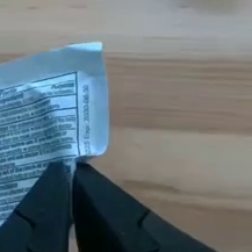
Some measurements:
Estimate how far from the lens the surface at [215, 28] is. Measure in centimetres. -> 17.5 cm
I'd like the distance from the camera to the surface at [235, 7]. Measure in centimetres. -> 17.9 cm
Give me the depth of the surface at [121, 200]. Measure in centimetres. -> 8.2 cm
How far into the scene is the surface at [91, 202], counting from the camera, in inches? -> 3.1 in
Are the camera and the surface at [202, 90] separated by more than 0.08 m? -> yes
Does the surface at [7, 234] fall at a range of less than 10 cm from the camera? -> yes
